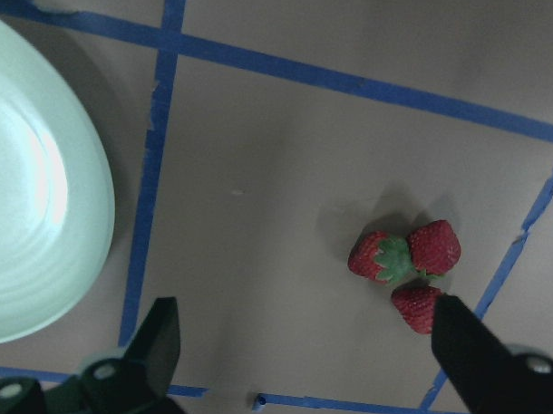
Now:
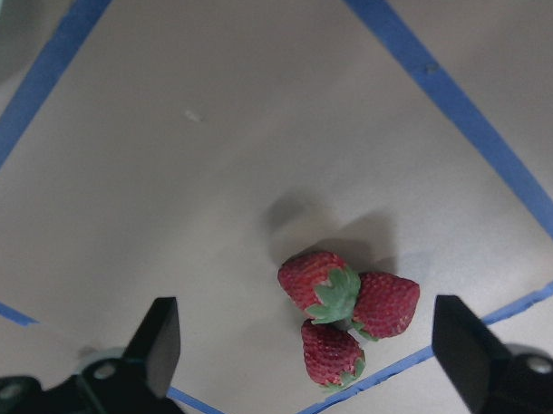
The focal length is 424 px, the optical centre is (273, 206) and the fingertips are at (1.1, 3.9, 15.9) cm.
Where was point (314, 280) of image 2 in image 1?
[370, 254]
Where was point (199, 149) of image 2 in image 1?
[252, 210]
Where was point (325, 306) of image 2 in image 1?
[388, 268]
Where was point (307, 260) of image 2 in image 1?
[360, 244]
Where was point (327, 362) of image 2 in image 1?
[421, 313]
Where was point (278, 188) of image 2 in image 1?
[315, 208]
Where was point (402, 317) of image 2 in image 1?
[448, 248]
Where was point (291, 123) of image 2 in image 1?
[300, 163]
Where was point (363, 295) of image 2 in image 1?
[414, 249]
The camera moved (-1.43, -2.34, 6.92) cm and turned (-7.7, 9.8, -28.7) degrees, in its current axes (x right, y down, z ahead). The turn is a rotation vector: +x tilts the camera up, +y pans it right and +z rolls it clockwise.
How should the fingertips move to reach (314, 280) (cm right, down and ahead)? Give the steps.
In image 1: (370, 254)
Lens distortion: small
Without the rotation = (370, 254) rotated by (7.7, -9.8, 28.7) degrees = (278, 220)
Disparity in y = 220 - 280 = -60 px
Pixels from centre = 220 - 206 = 14 px
Depth = (focal length * move down - pixels from centre * move ahead) / disparity = (424 * (-2.34) - 14 * 6.92) / (-60) = (-992.16 - 96.88) / (-60) = -1089.04 / (-60) = 18.2 cm
Right of the camera = (x - centre x) * depth / focal length = (314 - 273) * 18.2 / 424 = 1.8 cm
Down from the camera = (y - centre y) * depth / focal length = (280 - 206) * 18.2 / 424 = 3.2 cm
Offset = (right, down, depth) - fingertips = (1.8, 3.2, 18.2) - (1.1, 3.9, 15.9) = (0.7, -0.7, 2.3) cm
Would the fingertips close on that exact spot? no
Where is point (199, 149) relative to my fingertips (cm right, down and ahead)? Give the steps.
In image 1: (252, 210)
Lens distortion: small
Without the rotation = (252, 210) rotated by (7.7, -9.8, 28.7) degrees = (195, 125)
Disparity in y = 125 - 149 = -24 px
Pixels from centre = 125 - 206 = -81 px
Depth = (focal length * move down - pixels from centre * move ahead) / disparity = (424 * (-2.34) - (-81) * 6.92) / (-24) = (-992.16 - (-560.52)) / (-24) = -431.64 / (-24) = 18.0 cm
Right of the camera = (x - centre x) * depth / focal length = (199 - 273) * 18.0 / 424 = -3.1 cm
Down from the camera = (y - centre y) * depth / focal length = (149 - 206) * 18.0 / 424 = -2.4 cm
Offset = (right, down, depth) - fingertips = (-3.1, -2.4, 18.0) - (1.1, 3.9, 15.9) = (-4.2, -6.3, 2.1) cm
Would the fingertips close on that exact spot? no
